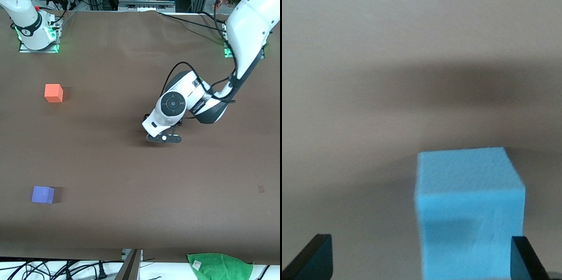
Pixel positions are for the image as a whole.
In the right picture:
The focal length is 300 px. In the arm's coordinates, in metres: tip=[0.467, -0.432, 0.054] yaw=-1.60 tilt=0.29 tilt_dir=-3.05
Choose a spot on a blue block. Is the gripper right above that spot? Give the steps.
Blue block: pixel (469, 209)
Spot straight below the gripper: (422, 241)
Error right in the picture ≈ 0.024 m
Error up in the picture ≈ 0.023 m
Picture right, in the arm's axes = (cos(yaw), sin(yaw)) = (cos(-1.60), sin(-1.60)) = (-0.029, -1.000)
Picture up, in the arm's axes = (-sin(yaw), cos(yaw)) = (1.000, -0.029)
Move = error right * picture right + error up * picture up = 0.024 * (-0.029, -1.000) + 0.023 * (1.000, -0.029) = (0.022, -0.025) m
Target = tip + move = (0.467, -0.432) + (0.022, -0.025) = (0.489, -0.457) m
Length of the move = sqrt(0.022^2 + (-0.025)^2) = 0.033 m
Lined up (within 0.02 m)? 0.033 >= 0.02, so no
